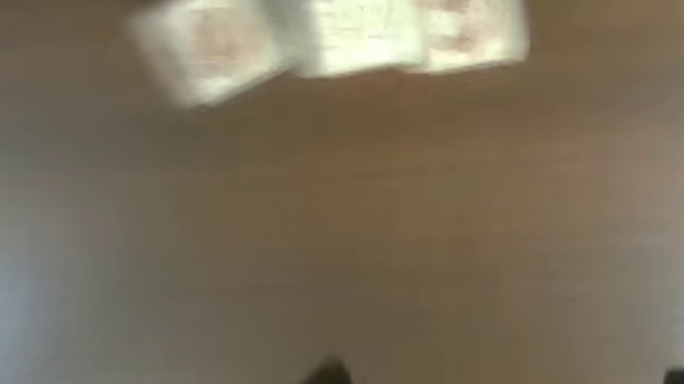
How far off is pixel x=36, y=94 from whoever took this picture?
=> 31cm
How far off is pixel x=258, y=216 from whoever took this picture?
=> 30cm
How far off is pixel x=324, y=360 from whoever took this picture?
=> 32cm
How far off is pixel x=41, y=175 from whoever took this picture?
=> 32cm
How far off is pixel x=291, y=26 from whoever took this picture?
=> 28cm
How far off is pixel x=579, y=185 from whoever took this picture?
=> 28cm
